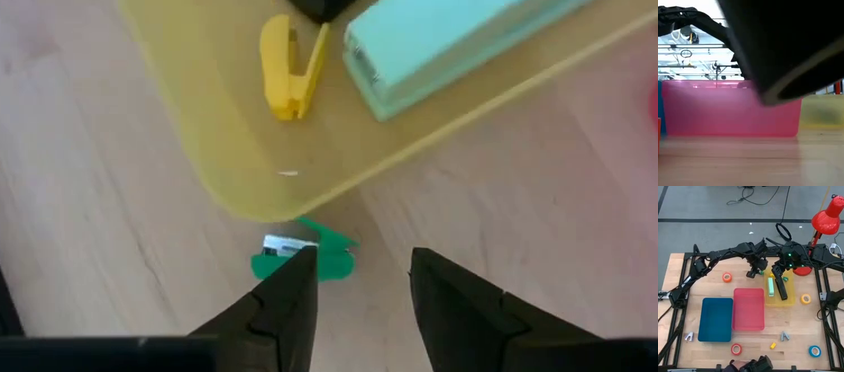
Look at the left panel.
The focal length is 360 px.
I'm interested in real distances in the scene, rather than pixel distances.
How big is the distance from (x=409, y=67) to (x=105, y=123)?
0.131 m

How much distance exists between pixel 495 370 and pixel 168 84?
0.156 metres

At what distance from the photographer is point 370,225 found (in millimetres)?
145

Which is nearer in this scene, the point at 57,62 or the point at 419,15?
the point at 419,15

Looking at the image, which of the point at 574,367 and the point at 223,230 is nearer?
the point at 574,367

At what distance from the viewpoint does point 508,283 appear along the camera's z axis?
13.9 centimetres

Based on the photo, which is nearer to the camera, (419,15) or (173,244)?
(419,15)

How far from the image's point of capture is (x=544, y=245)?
0.456ft

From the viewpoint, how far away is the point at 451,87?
0.148 meters

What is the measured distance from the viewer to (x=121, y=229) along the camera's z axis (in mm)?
152

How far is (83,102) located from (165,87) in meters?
0.038

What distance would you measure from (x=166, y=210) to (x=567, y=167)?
163 millimetres

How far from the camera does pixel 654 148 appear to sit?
0.139 metres

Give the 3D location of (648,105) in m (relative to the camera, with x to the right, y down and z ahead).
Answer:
(0.124, -0.031, 0.141)

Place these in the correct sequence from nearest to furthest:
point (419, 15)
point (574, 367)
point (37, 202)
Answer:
point (574, 367), point (419, 15), point (37, 202)

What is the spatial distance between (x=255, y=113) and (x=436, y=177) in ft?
0.257

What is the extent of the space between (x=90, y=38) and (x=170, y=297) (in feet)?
0.394

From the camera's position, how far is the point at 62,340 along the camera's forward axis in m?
0.036

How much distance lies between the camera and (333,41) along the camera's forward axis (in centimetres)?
15.3

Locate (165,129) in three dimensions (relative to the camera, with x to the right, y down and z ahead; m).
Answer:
(-0.070, -0.024, 0.155)

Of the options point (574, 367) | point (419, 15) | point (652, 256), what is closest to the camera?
point (574, 367)

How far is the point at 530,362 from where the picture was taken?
52 mm

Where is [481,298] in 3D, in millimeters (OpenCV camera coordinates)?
(30, 22, 71)
